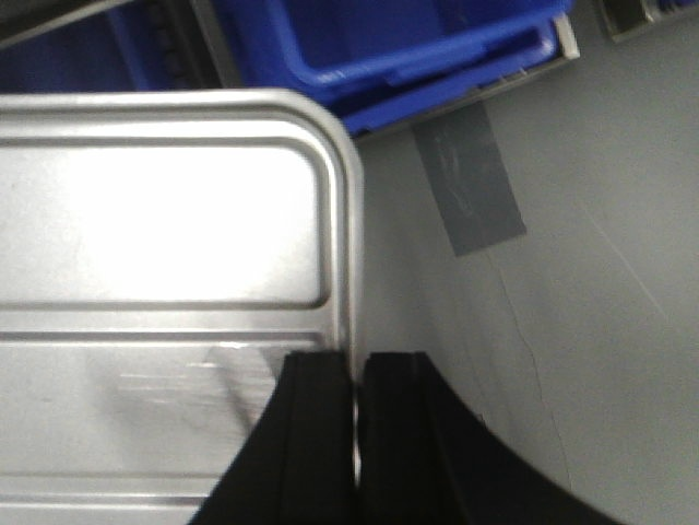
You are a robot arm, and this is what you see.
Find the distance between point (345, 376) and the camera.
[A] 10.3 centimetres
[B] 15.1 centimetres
A
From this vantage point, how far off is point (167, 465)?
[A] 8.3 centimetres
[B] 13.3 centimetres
B
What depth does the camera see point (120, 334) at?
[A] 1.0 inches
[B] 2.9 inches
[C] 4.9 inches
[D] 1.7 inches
C
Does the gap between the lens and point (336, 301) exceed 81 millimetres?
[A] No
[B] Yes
B
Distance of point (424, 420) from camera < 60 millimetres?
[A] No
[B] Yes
A
